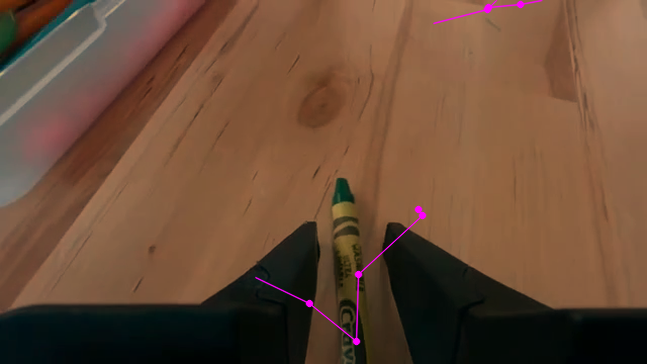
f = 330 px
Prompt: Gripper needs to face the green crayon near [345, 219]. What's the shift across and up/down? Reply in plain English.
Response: I'd say 0.4cm to the left and 0.6cm up.

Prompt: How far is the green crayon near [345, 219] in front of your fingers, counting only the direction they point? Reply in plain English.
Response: Close to 0.5cm.

